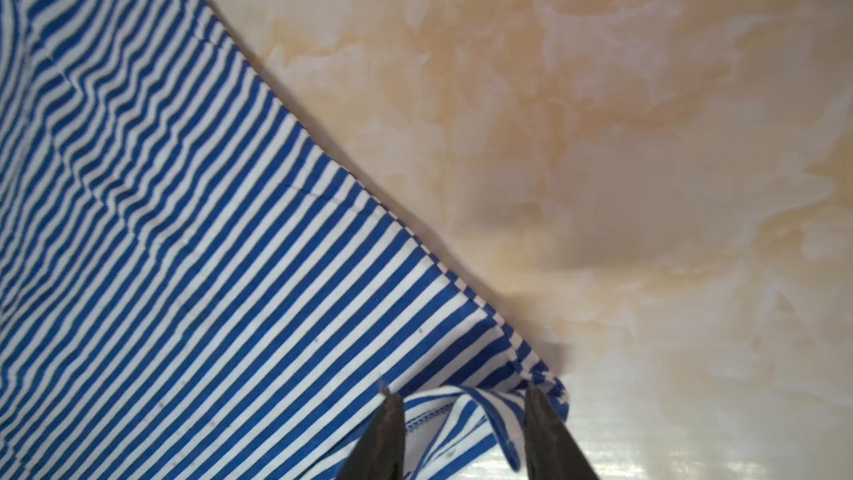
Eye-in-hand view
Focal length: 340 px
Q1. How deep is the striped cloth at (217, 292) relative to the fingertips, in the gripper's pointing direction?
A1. 8.0 cm

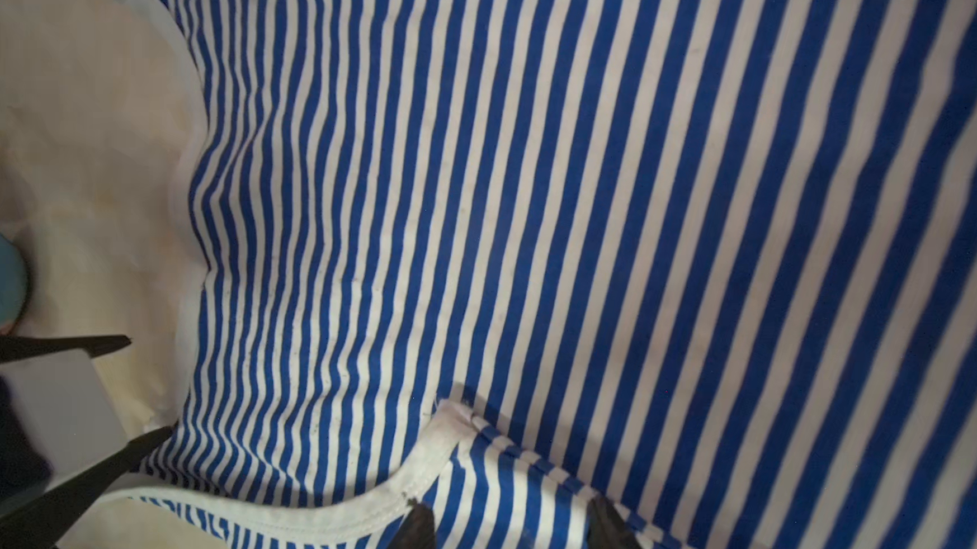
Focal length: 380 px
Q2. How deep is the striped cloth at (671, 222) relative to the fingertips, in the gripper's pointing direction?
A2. 3.9 cm

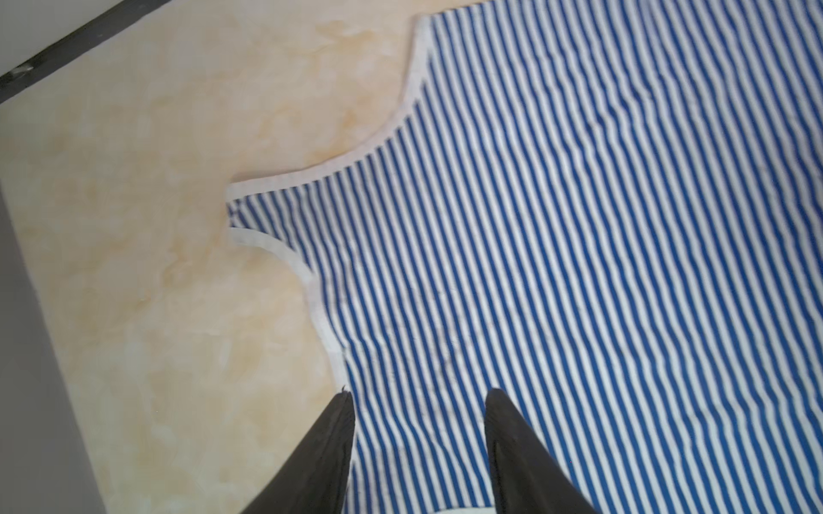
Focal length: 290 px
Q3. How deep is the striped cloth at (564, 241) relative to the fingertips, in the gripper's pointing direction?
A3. 13.1 cm

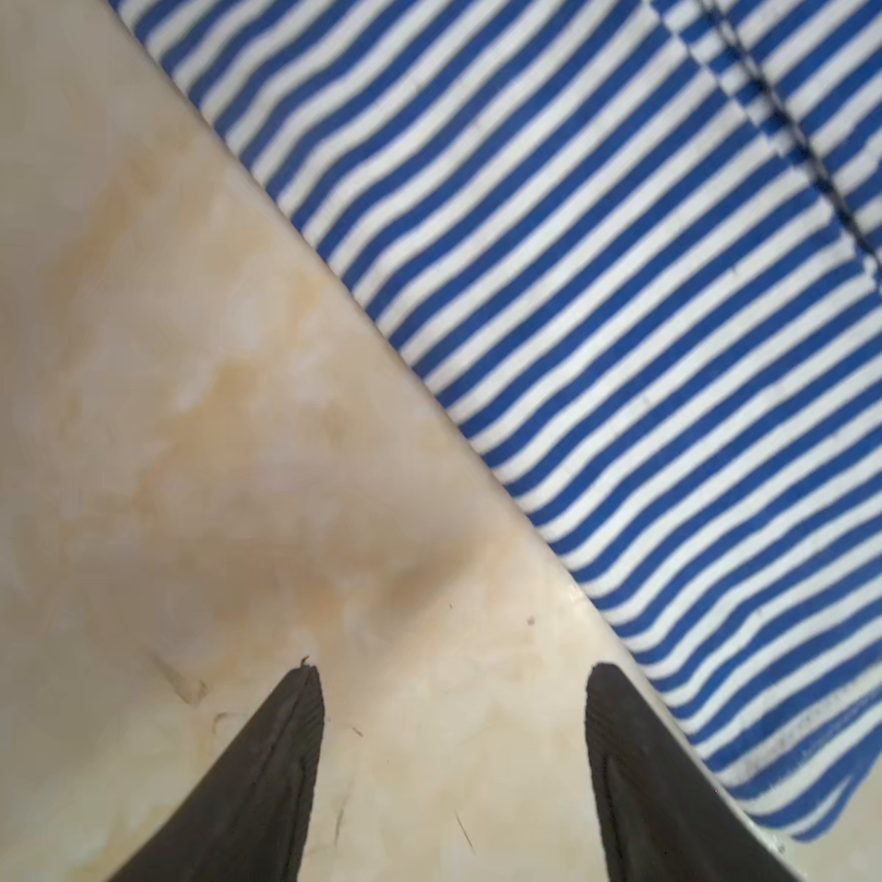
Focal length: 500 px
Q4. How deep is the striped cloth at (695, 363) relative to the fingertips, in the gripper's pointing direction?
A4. 6.3 cm

